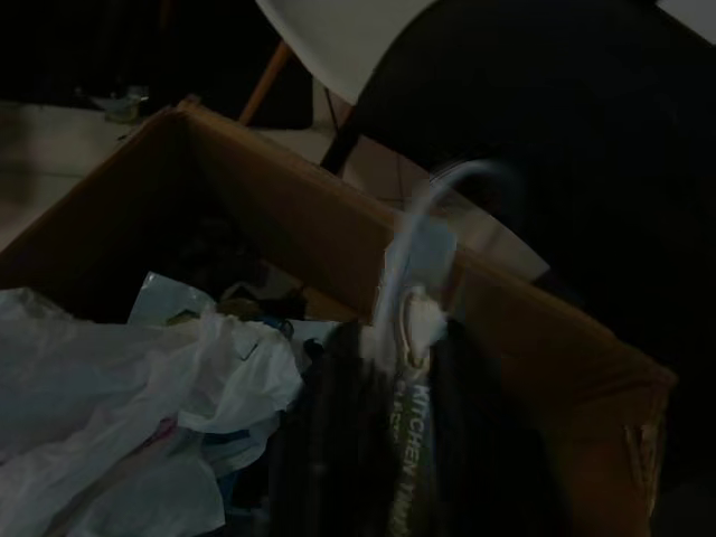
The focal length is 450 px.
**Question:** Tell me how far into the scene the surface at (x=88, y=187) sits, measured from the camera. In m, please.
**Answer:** 0.279 meters

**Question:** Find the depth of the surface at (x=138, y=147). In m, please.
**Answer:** 0.299 meters

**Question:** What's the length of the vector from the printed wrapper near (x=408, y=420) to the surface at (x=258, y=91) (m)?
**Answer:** 0.891 meters

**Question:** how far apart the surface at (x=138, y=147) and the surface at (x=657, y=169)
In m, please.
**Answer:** 0.364 meters

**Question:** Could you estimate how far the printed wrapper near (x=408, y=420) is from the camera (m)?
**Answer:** 0.085 meters

